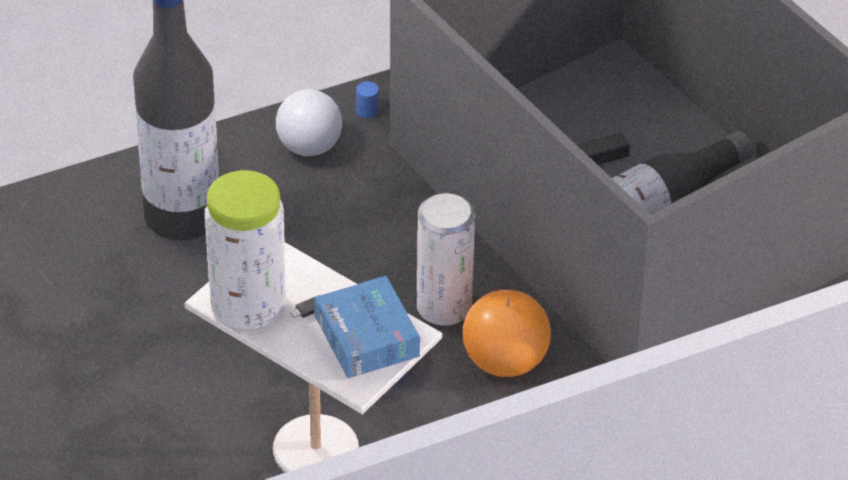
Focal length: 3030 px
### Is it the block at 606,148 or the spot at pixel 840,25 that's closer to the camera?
the block at 606,148

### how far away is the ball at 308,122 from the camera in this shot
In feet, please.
about 9.9 ft

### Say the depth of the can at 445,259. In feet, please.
about 9.3 ft

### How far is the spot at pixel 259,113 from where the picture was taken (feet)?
about 10.2 ft

